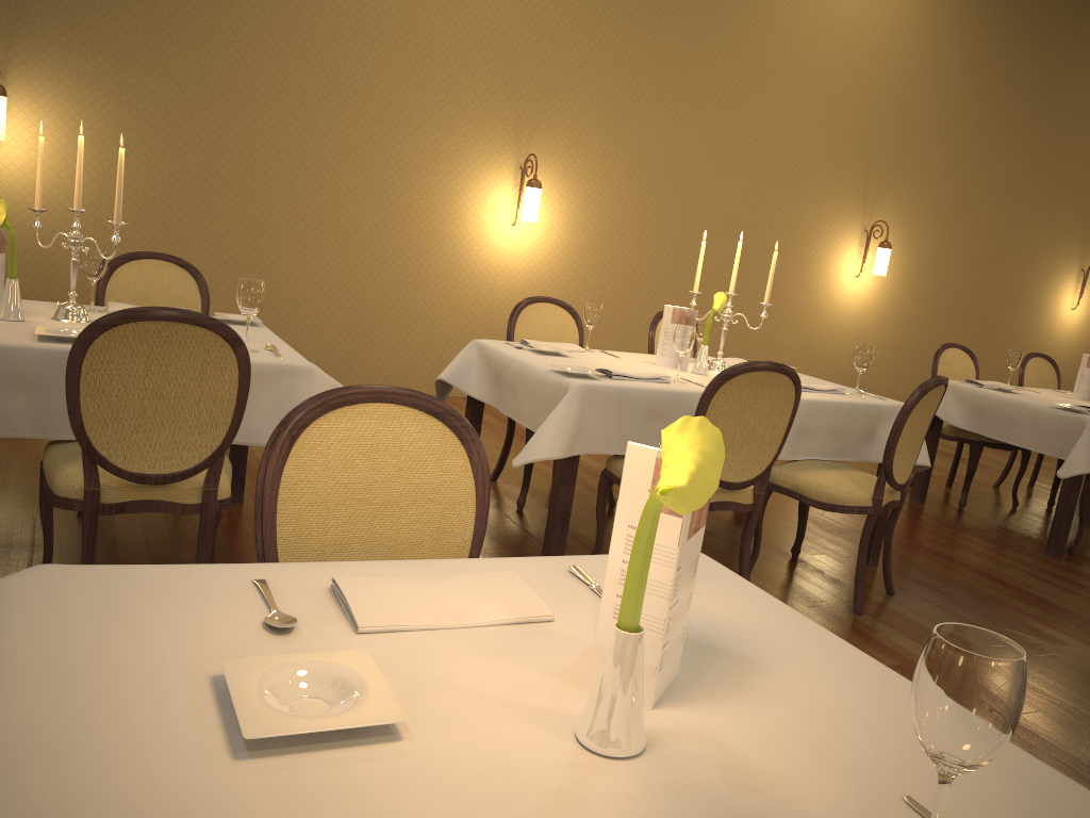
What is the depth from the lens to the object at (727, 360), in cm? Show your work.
Opposite edges: (691, 368), (747, 359)
Actual size across the view ≈ 28.3 cm
Size in pixels = √((747 - 691)² + (368 - 359)²) = 57 px
Focal length ≈ 940 px
Distance = focal length × actual size / size in pixels = 940 × 28.3 / 57 = 466.7 cm
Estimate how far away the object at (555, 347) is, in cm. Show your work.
Opposite edges: (518, 341), (582, 347)
Actual size across the view ≈ 29.1 cm
Size in pixels = √((582 - 518)² + (347 - 341)²) = 64 px
Distance = focal length × actual size / size in pixels = 940 × 29.1 / 64 = 427.4 cm
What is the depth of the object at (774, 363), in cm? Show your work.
Opposite edges: (748, 362), (796, 370)
Actual size across the view ≈ 25.2 cm
Size in pixels = √((796 - 748)² + (370 - 362)²) = 49 px
Distance = focal length × actual size / size in pixels = 940 × 25.2 / 49 = 483.4 cm
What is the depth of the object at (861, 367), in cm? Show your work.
Opposite edges: (864, 344), (858, 394)
Actual size across the view ≈ 22.9 cm
Size in pixels = √((864 - 858)² + (394 - 344)²) = 50 px
Distance = focal length × actual size / size in pixels = 940 × 22.9 / 50 = 430.5 cm
